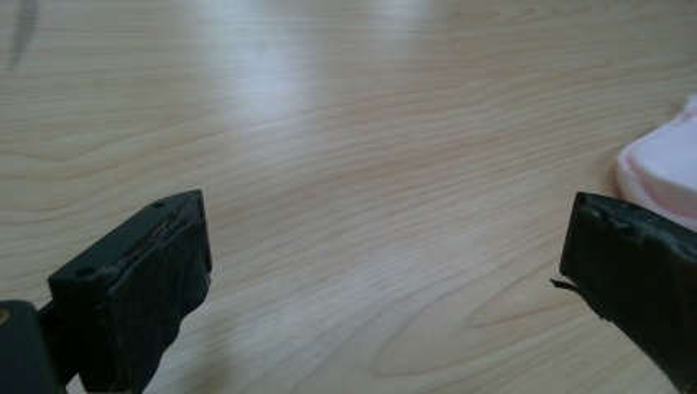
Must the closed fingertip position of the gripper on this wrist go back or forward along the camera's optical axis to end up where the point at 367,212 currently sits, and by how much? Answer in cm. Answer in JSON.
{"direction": "forward", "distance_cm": 3.9}

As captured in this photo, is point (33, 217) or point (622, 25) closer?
point (33, 217)

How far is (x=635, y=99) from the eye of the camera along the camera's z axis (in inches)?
10.33

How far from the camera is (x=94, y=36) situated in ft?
0.64

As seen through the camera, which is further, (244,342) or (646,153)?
(646,153)

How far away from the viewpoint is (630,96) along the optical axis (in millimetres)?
263

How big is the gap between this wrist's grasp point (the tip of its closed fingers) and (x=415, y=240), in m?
0.04

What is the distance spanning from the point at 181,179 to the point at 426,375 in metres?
0.12

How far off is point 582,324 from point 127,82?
9.04 inches

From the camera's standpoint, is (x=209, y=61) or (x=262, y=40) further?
(x=262, y=40)

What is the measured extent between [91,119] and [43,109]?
0.81 inches

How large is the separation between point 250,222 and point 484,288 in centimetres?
9.4

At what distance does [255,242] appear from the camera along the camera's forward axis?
13.3 centimetres

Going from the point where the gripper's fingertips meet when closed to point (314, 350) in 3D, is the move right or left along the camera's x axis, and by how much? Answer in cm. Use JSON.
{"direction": "left", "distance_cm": 2.1}

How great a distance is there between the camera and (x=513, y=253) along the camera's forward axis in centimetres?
15.1

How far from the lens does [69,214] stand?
127mm

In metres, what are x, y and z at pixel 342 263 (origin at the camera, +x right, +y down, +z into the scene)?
(-0.002, 0.025, 0.134)

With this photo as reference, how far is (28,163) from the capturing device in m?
0.14

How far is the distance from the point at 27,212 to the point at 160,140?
0.05 m

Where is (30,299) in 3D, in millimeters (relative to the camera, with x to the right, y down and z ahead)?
(-97, 31, 107)

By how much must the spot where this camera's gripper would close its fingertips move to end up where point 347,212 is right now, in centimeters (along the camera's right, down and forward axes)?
(-1.0, 0.4, 3.8)

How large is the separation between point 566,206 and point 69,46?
0.27 metres

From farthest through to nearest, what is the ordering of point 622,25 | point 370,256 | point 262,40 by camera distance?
point 622,25
point 262,40
point 370,256

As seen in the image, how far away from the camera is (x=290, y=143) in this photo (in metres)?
0.17

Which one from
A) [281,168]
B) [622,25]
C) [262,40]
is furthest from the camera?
[622,25]

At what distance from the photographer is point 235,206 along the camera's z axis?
142 millimetres

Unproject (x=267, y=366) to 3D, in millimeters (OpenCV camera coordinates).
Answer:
(-25, 51, 107)
